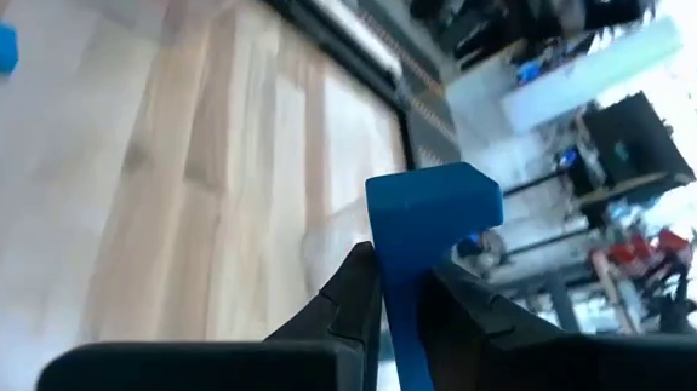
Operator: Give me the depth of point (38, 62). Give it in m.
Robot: 0.260 metres
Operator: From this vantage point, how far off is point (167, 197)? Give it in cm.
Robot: 29.8 centimetres
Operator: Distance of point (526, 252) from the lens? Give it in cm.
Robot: 341.0 centimetres
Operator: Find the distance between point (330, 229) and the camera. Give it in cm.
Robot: 43.6 centimetres
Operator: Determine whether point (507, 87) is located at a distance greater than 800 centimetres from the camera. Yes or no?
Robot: no
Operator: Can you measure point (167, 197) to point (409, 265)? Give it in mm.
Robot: 255 millimetres
